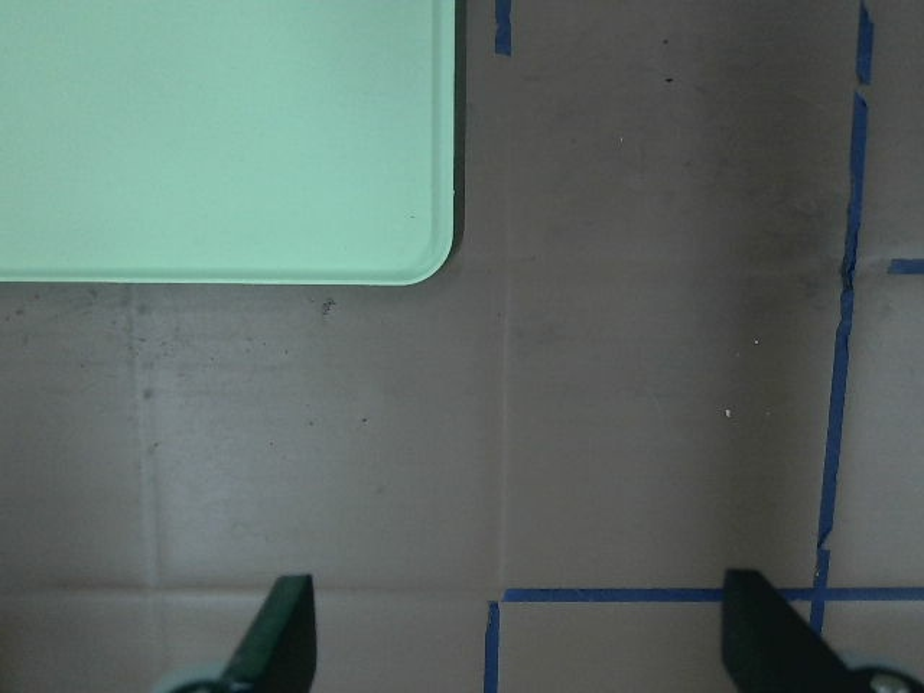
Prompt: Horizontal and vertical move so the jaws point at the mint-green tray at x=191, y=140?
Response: 19.1 cm to the left / 16.3 cm up.

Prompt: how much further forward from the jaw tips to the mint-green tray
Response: 28.8 cm.

